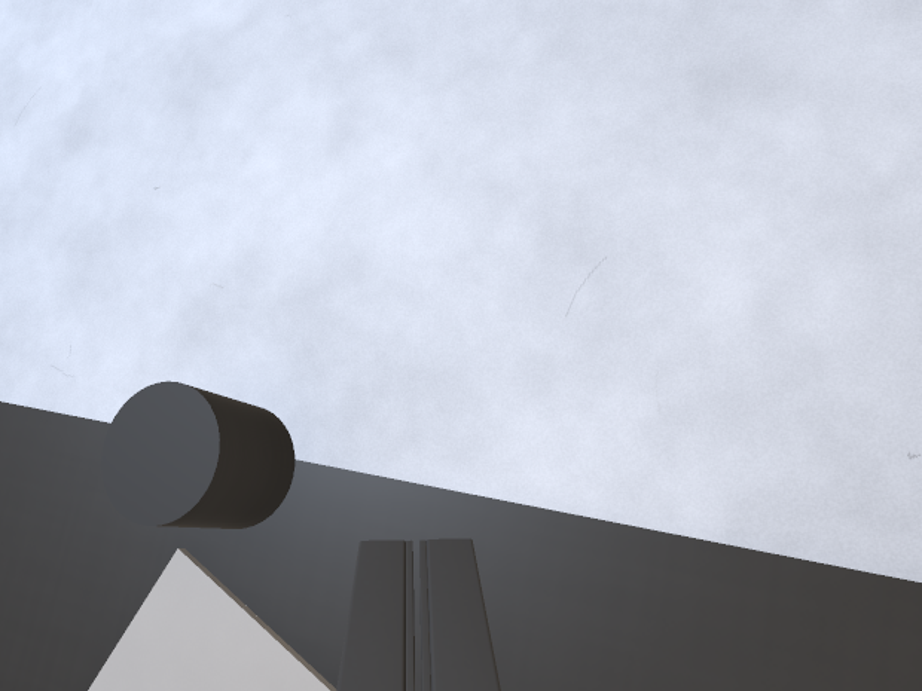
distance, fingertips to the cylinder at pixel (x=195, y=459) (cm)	15.5
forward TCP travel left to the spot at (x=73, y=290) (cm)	24.5
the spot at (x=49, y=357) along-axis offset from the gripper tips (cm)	22.7
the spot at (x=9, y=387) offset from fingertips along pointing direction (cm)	22.5
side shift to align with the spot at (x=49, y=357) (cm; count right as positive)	-16.5
